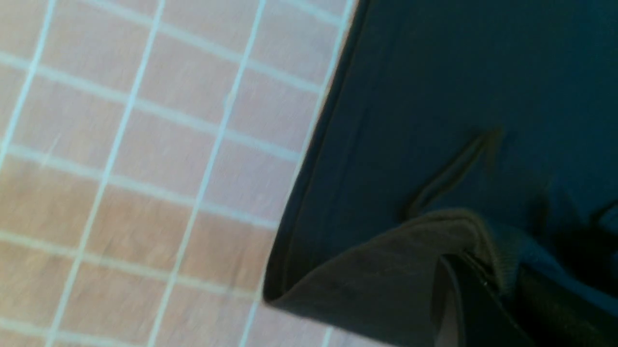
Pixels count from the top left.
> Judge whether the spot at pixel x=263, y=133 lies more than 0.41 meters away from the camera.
No.
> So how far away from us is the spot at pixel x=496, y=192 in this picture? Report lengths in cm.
Approx. 27.7 centimeters.
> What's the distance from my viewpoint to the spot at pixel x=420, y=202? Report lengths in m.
Approx. 0.267 meters.
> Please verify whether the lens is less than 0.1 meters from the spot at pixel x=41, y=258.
No.
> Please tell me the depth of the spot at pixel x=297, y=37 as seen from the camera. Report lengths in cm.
Approx. 24.9 centimeters.
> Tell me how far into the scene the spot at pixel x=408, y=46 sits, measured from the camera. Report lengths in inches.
Approx. 10.4 inches.
